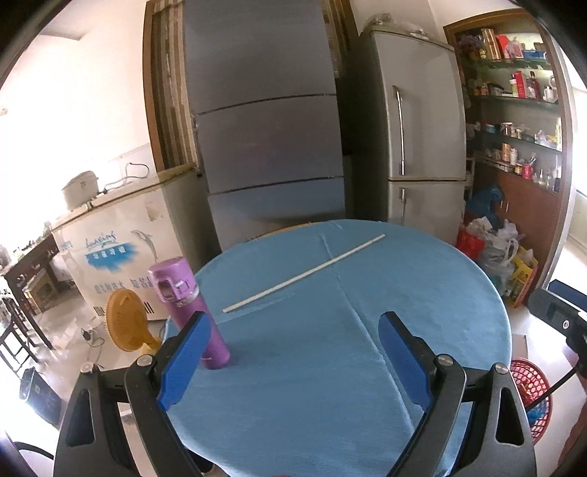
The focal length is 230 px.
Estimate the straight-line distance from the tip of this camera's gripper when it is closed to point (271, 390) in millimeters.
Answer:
274

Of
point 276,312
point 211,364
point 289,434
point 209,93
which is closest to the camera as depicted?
point 289,434

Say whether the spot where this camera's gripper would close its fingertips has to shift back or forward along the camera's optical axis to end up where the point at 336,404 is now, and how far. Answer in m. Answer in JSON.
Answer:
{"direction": "forward", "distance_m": 0.153}

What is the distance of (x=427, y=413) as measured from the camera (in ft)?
0.15

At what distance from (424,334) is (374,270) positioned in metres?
0.24

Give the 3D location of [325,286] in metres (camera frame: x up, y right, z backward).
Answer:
(-0.087, 0.079, -0.544)

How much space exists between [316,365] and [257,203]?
0.70m

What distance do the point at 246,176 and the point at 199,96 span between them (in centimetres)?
39.6

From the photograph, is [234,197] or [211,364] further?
[234,197]

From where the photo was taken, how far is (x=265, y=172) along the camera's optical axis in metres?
0.85

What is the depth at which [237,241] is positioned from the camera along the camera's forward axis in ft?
3.22

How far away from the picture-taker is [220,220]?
0.93 meters

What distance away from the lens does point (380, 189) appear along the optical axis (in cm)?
107.6

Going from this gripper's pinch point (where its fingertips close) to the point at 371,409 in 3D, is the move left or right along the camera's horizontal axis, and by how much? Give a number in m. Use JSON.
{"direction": "right", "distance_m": 0.120}

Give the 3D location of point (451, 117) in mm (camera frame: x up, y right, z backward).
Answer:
(677, 802, -771)

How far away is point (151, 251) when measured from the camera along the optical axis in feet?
3.29

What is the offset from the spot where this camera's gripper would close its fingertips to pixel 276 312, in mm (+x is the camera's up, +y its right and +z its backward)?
(-102, -37, -355)

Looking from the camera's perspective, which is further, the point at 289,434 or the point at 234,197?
the point at 234,197

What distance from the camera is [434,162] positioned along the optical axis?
88.5 cm

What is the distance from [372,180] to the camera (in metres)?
1.17

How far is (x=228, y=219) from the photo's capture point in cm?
92.7

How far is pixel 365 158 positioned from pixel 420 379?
137.6 centimetres

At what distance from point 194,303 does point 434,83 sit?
4.184 feet

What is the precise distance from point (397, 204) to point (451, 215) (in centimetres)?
39.7

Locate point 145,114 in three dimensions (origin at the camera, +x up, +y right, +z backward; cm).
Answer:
(99.3, -107.6, -113.9)

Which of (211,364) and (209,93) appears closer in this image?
(211,364)

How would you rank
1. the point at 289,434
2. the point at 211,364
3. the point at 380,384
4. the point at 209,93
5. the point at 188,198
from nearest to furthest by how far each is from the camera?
the point at 289,434 → the point at 380,384 → the point at 211,364 → the point at 209,93 → the point at 188,198
